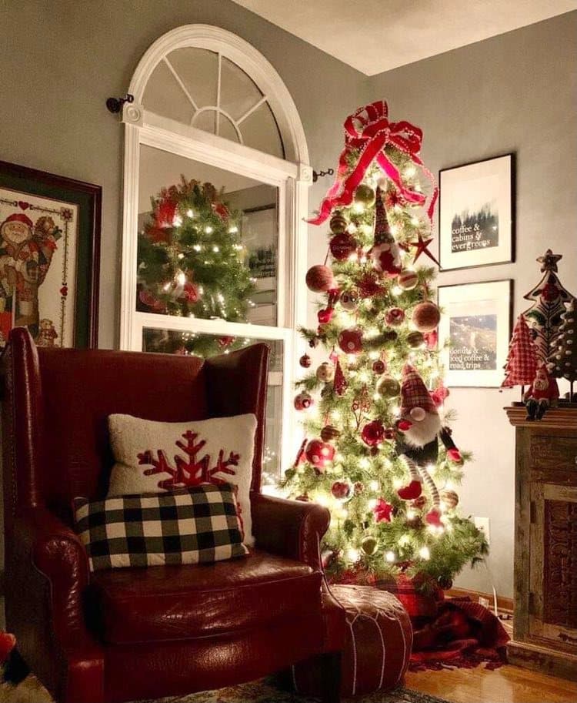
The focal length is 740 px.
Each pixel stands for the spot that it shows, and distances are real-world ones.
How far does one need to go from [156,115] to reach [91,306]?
95 centimetres

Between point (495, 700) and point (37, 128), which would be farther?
point (37, 128)

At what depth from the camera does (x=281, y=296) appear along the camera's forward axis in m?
4.02

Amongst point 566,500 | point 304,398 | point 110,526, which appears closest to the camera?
point 110,526

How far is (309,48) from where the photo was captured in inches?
160

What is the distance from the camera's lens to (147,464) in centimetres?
234

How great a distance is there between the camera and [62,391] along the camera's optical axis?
8.04ft

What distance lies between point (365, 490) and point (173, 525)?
3.85ft

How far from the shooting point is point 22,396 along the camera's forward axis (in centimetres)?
225

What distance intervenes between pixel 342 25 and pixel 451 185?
1.01 metres

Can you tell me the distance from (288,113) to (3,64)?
159 centimetres

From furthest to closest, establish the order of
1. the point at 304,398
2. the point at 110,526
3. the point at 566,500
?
1. the point at 304,398
2. the point at 566,500
3. the point at 110,526

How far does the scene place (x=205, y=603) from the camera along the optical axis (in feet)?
6.32

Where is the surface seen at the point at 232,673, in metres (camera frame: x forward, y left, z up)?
(1.99, 0.15, -0.87)

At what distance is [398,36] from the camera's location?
3895 millimetres

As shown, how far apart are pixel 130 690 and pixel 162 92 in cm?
262

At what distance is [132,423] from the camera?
2406mm

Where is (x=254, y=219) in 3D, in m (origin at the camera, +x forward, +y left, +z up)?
(3.90, 0.18, 0.70)

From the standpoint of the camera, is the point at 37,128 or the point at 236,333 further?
the point at 236,333

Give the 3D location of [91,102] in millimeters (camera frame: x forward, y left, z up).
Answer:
(3098, 829, 1043)

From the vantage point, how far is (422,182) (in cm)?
414

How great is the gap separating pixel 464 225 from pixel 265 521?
216 centimetres

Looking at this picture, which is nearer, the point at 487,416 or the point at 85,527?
the point at 85,527
